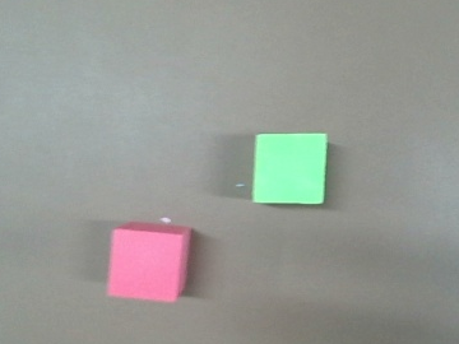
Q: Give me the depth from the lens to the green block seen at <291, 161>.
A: 42.4 cm
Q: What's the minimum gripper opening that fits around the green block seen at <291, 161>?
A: 6.0 cm
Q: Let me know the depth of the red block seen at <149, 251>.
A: 43.1 cm
